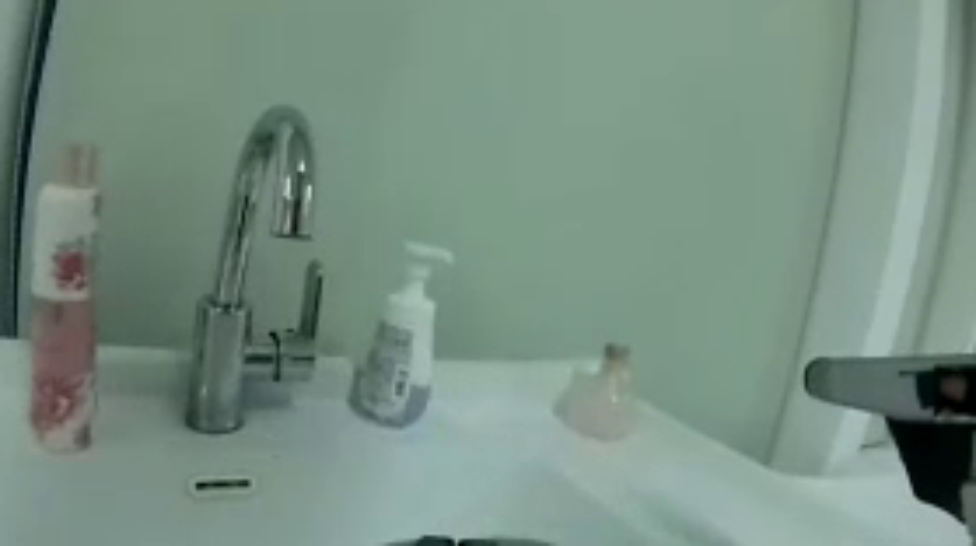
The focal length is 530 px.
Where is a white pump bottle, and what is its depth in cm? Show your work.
Position in the image: (400, 341)
Opposite edges: (384, 425), (420, 247)
Apparent size = sqrt((420 - 384)**2 + (425 - 247)**2) = 182 px
Physical size ~ 16.5 cm
Depth = focal length * physical size / apparent size = 530 * 16.5 / 182 = 48.0 cm
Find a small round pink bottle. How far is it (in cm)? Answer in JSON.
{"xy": [599, 397], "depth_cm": 59.2}
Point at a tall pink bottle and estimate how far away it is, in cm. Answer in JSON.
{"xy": [61, 299], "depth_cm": 30.0}
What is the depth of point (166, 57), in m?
0.502
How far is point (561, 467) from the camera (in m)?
0.499
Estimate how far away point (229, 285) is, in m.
0.392
